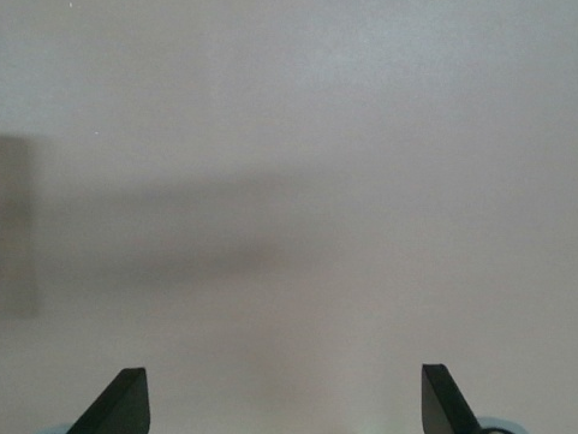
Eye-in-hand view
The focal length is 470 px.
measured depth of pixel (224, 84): 23 inches.
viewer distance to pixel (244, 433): 28 inches.
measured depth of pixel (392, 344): 26 inches.
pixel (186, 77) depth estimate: 23 inches.
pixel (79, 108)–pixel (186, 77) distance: 6 inches.
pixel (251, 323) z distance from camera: 26 inches.
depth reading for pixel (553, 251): 24 inches.
